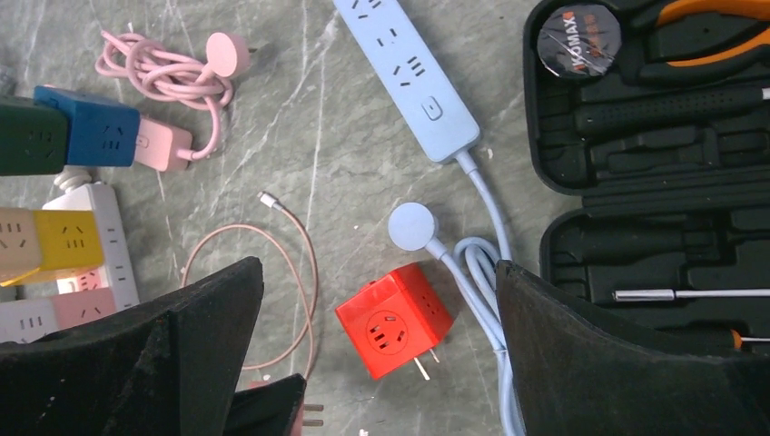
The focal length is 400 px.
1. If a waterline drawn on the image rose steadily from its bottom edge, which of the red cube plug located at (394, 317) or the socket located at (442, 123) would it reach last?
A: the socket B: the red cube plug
A
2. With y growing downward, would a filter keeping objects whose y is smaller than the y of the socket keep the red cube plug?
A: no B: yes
A
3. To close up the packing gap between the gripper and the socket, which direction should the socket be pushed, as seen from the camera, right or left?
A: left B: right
A
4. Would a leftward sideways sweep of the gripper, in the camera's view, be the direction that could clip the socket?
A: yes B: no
B
